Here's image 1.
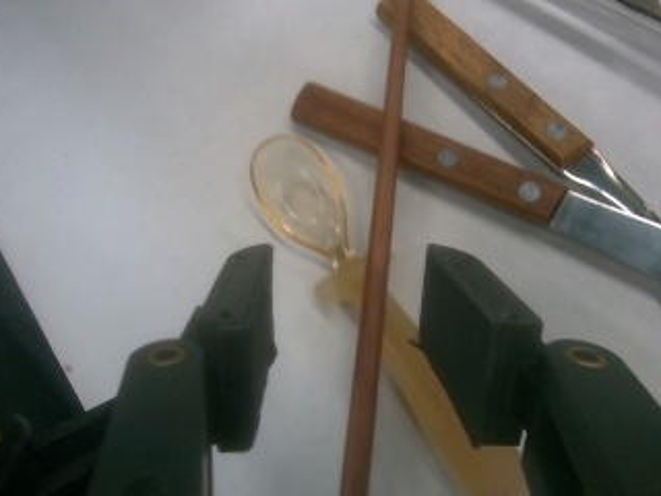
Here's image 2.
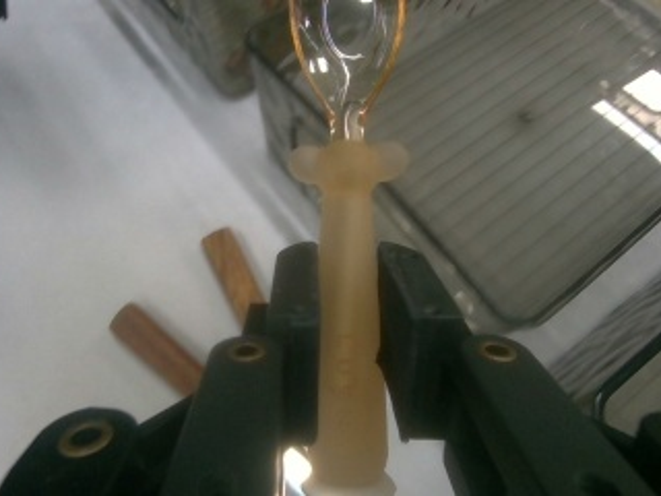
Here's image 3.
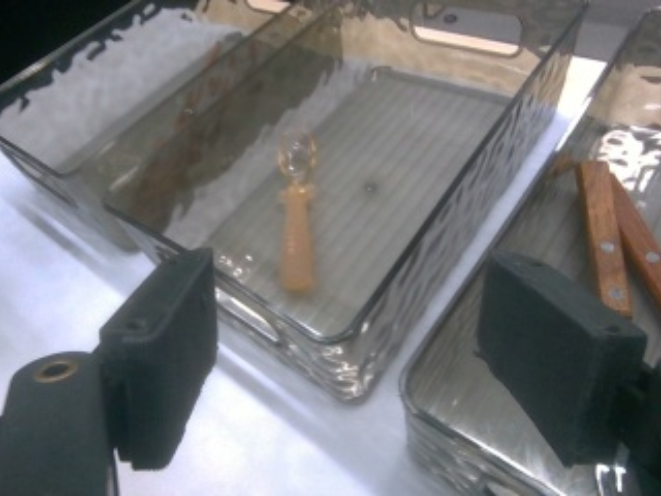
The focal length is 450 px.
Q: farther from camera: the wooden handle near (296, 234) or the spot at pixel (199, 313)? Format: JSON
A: {"estimate": "wooden handle near (296, 234)"}
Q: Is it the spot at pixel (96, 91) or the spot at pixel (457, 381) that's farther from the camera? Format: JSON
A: {"estimate": "spot at pixel (96, 91)"}
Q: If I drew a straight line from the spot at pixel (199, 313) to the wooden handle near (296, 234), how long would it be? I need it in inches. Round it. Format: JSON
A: {"estimate_in": 7}
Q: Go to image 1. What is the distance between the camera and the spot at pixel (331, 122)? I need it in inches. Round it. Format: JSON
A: {"estimate_in": 6}
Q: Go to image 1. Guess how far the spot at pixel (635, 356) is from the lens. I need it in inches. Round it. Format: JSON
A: {"estimate_in": 5}
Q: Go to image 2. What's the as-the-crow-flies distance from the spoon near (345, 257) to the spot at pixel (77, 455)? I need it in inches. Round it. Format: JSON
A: {"estimate_in": 2}
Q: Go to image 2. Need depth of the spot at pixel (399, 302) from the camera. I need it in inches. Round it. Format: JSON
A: {"estimate_in": 3}
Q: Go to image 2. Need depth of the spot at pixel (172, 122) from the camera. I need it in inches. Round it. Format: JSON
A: {"estimate_in": 10}
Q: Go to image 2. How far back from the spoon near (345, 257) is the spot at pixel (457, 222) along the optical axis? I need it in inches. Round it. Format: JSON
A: {"estimate_in": 6}
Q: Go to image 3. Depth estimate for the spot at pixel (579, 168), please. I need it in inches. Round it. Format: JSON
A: {"estimate_in": 10}
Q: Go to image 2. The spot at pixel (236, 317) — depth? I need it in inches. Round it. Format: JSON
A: {"estimate_in": 8}
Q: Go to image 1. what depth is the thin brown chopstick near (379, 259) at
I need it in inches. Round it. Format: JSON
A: {"estimate_in": 5}
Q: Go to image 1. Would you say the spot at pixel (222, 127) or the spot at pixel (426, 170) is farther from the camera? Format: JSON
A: {"estimate": "spot at pixel (222, 127)"}
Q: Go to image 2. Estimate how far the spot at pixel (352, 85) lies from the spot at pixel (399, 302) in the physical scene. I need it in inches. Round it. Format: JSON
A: {"estimate_in": 2}
